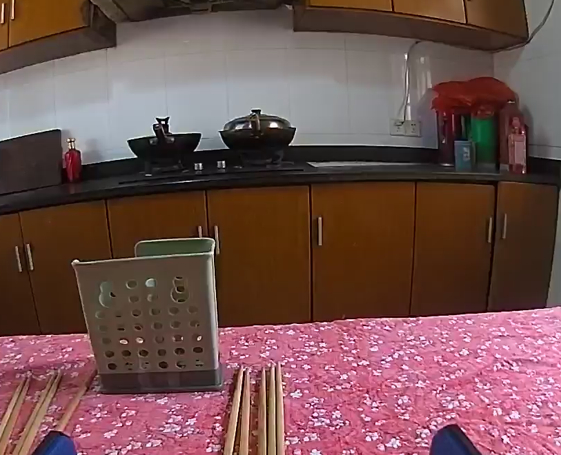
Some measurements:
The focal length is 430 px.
(1) Need depth of the spot at 94,222 from the camera.
Solution: 149 cm
(2) What distance separates the spot at 464,167 from the camera?
Solution: 187 cm
(3) Straight-line distance, the spot at 464,167 to the spot at 75,202?
Solution: 167 cm
(4) Less than 90 cm between the lens and the spot at 518,294? Answer yes or no.
Solution: no
(5) Tell me how far into the scene the spot at 75,202 sits, measured from the camera.
Solution: 146 cm
